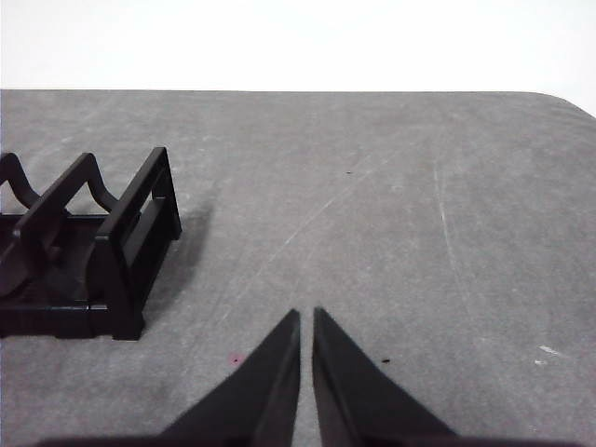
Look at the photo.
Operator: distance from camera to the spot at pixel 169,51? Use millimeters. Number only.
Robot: 642
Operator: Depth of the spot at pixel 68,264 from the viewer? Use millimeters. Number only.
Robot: 308
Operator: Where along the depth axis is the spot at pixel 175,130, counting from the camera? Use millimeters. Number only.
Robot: 540
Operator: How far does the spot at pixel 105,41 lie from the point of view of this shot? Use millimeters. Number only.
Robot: 633
